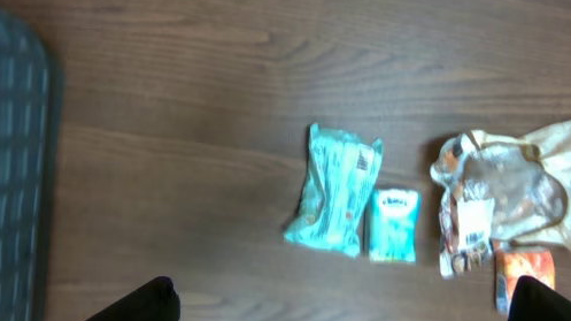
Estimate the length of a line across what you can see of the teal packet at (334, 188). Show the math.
Real size ≈ 12.1 cm
Edges: (320, 248), (348, 132)
Apparent size = sqrt((348 - 320)^2 + (248 - 132)^2) = 119 px
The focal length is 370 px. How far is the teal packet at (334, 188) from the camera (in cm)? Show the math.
Distance = focal length * real size / apparent size = 370 * 12.1 / 119 = 37.6 cm
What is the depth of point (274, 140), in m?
0.39
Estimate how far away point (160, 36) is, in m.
0.38
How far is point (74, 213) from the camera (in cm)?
38.4
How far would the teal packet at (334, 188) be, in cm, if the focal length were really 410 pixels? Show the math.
Distance = focal length * real size / apparent size = 410 * 12.1 / 119 = 41.7 cm
